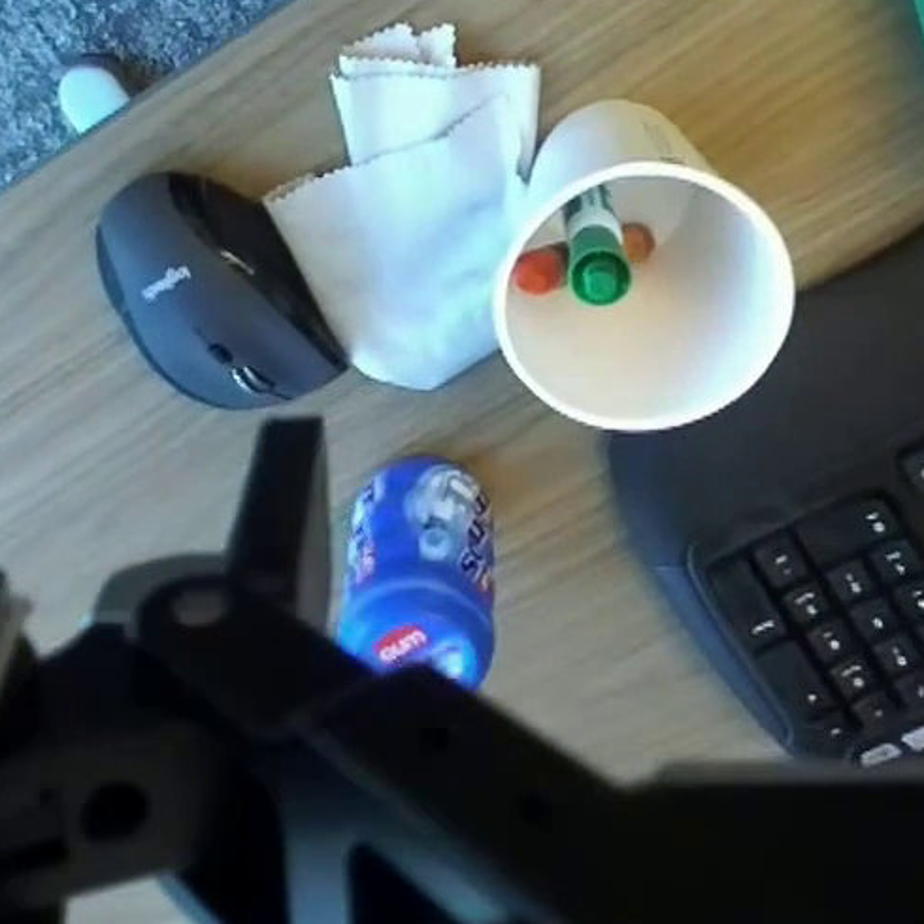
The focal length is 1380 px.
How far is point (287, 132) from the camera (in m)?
0.504
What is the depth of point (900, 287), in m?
0.508
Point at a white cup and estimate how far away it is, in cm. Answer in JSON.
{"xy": [651, 361], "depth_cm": 45.2}
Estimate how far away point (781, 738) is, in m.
0.567
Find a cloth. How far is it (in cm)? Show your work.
Location: (391, 223)
Edges: (361, 370), (428, 30)
Size in the image = sqrt((428 - 361)^2 + (370 - 30)^2) = 347 px
Real size ≈ 13.3 cm
Depth = focal length * real size / size in the image = 1380 * 13.3 / 347 = 52.9 cm
